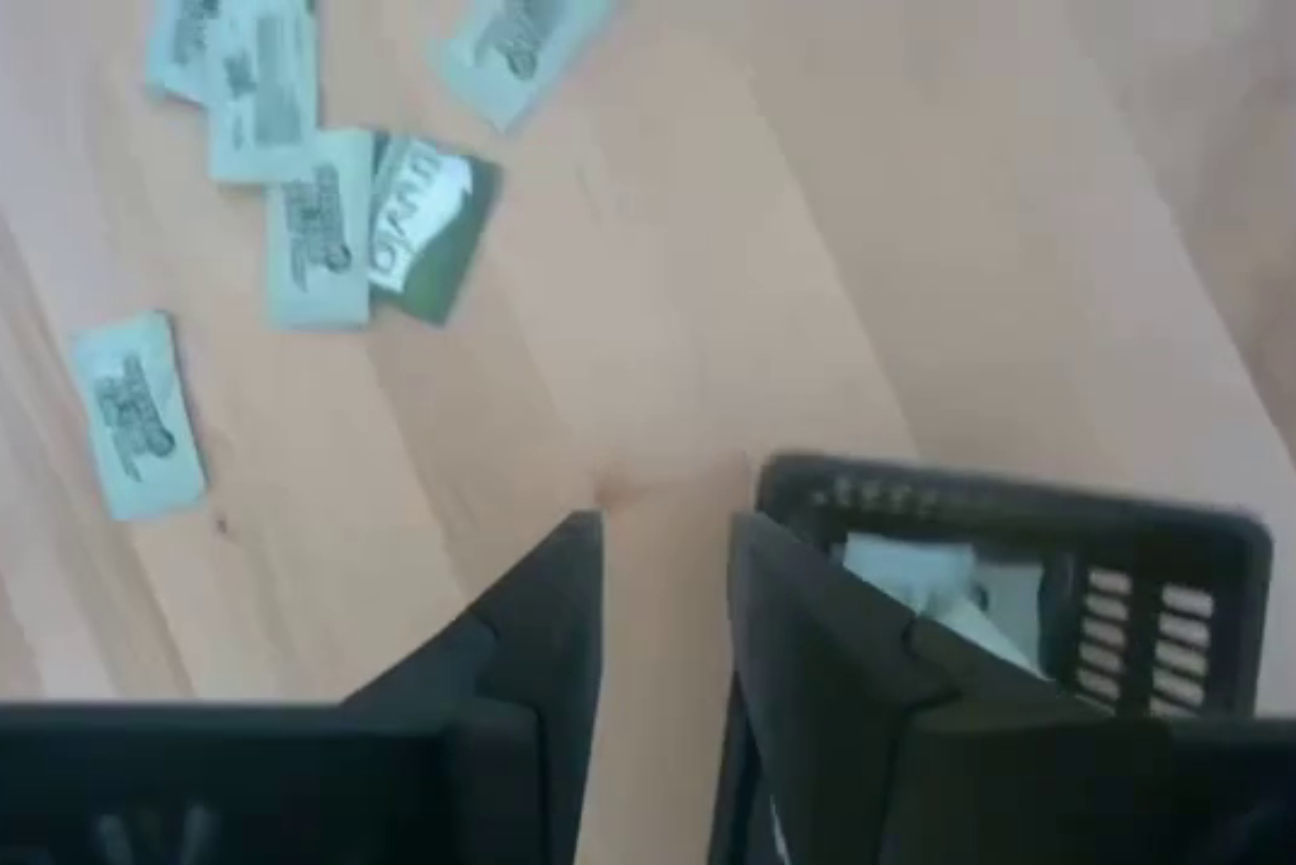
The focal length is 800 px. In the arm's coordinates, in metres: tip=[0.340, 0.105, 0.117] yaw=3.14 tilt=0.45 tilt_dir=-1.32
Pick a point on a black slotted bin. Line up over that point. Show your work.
Black slotted bin: at (1154, 592)
Going straight down, the gripper lands at: (674, 530)
Offset right in the image ≈ 0.120 m
Offset up in the image ≈ -0.014 m
Image right, in the arm's axes = (cos(yaw), sin(yaw)) = (cos(3.14), sin(3.14)) = (-1.000, 0.002)
Image up, in the arm's axes = (-sin(yaw), cos(yaw)) = (-0.002, -1.000)
Move = offset right · image right + offset up · image up = 0.120 · (-1.000, 0.002) + (-0.014) · (-0.002, -1.000) = (-0.120, 0.014) m
Target = tip + move = (0.340, 0.105) + (-0.120, 0.014) = (0.220, 0.119) m
Length of the move = √((-0.120)² + 0.014²) = 0.121 m
Lined up to begin with (within 0.02 m)? 0.121 ≥ 0.02, so no
